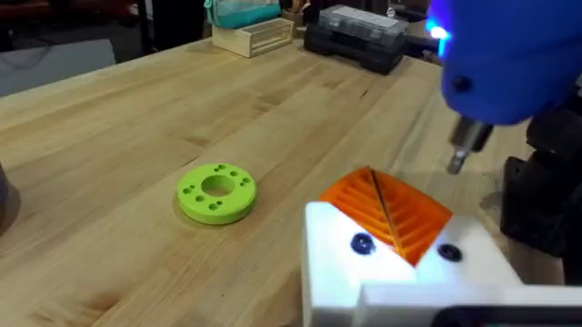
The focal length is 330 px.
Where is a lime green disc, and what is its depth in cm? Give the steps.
Location: (216, 186)
Endpoints: (177, 193), (255, 193)
Span in pixels = 255 - 177 = 78 px
Real span ≈ 8.6 cm
Depth = focal length * real span / span in pixels = 330 * 8.6 / 78 = 36.4 cm
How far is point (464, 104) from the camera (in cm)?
10.6
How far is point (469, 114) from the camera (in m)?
0.106
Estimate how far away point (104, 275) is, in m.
0.297
